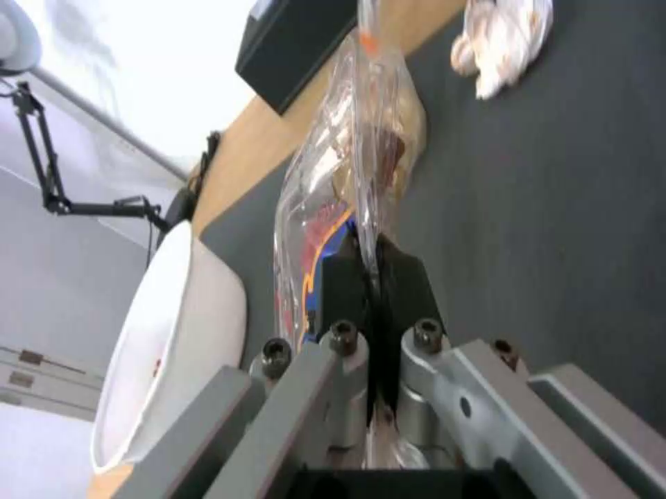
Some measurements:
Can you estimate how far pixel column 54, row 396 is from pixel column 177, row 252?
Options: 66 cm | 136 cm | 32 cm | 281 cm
66 cm
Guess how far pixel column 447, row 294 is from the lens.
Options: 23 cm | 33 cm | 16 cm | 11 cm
23 cm
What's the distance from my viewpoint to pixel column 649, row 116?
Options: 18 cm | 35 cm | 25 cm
18 cm
